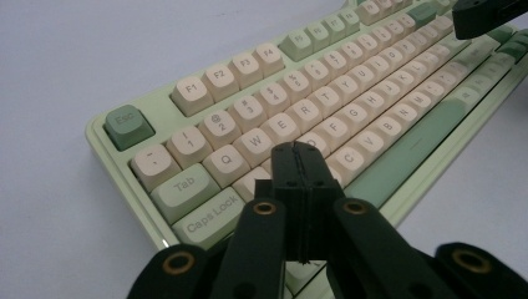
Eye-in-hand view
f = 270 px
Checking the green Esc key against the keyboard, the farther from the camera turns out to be the keyboard.
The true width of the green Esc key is 19 mm.
